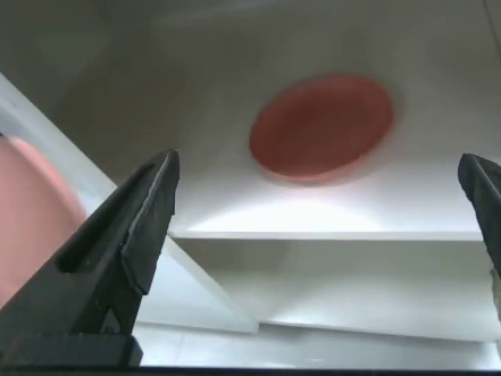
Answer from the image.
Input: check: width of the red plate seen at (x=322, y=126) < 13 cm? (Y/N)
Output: N
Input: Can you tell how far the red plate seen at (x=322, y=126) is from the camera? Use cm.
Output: 43.6 cm
